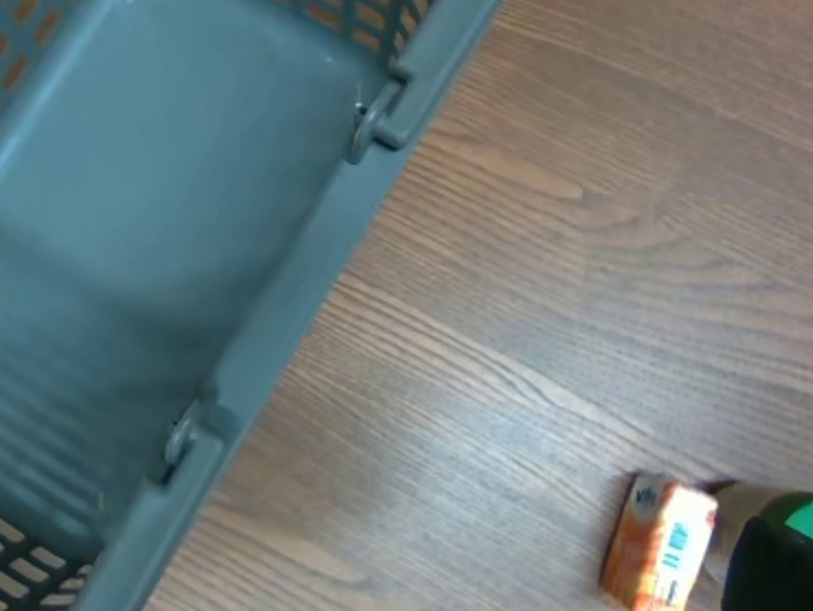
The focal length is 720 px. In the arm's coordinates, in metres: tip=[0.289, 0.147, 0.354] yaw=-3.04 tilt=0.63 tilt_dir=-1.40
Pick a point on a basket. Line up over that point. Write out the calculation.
Basket: pixel (5, 143)
Spot straight below the gripper: (328, 461)
Gap right in the image: about -0.211 m
Gap up in the image: about 0.200 m
Image right, in the arm's axes = (cos(yaw), sin(yaw)) = (cos(-3.04), sin(-3.04)) = (-0.995, -0.101)
Image up, in the arm's axes = (-sin(yaw), cos(yaw)) = (0.101, -0.995)
Move = gap right * image right + gap up * image up = -0.211 * (-0.995, -0.101) + 0.200 * (0.101, -0.995) = (0.230, -0.178) m
Goal = tip + move = (0.289, 0.147) + (0.230, -0.178) = (0.519, -0.031) m
Distance to move = sqrt(0.230^2 + (-0.178)^2) = 0.291 m
Lined up already (within 0.02 m)? 0.291 >= 0.02, so no
